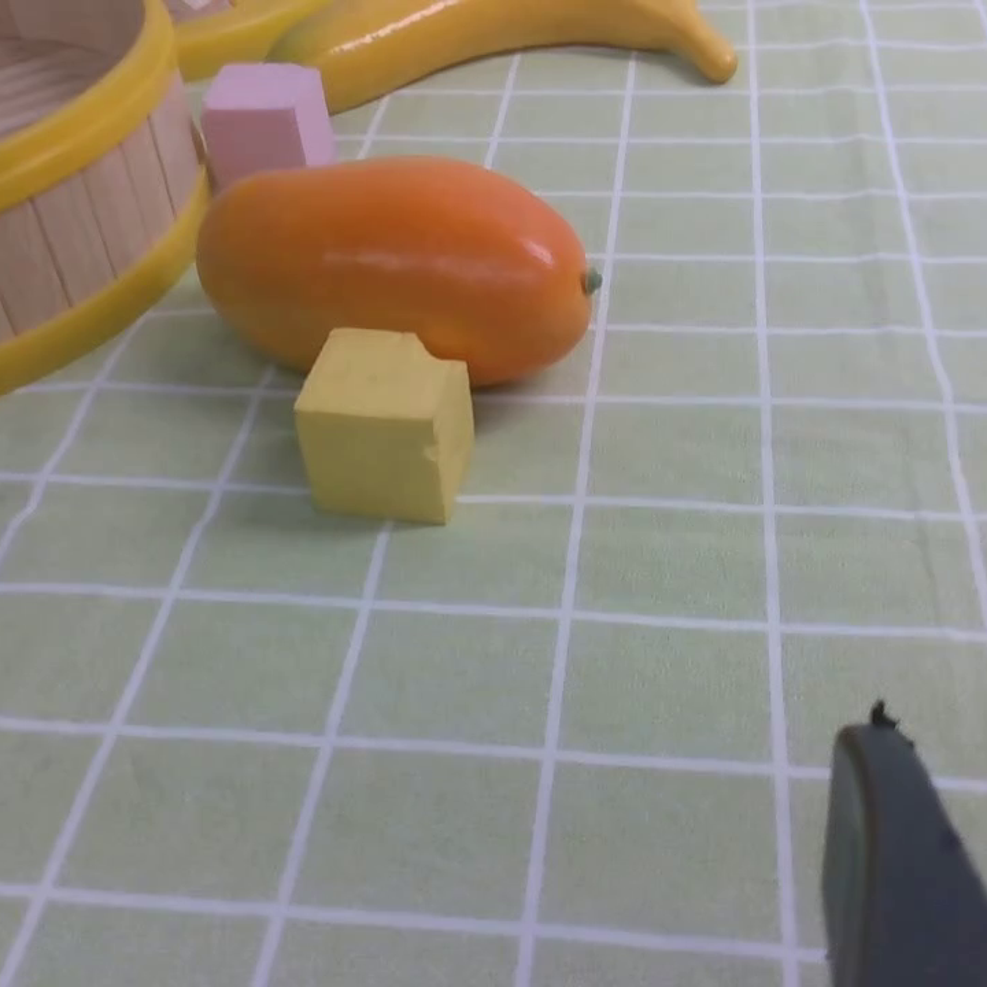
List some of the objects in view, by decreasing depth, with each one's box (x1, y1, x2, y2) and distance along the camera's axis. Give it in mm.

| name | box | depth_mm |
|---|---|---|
| pink cube | [200, 63, 336, 189] | 408 |
| yellow cube | [295, 328, 474, 525] | 292 |

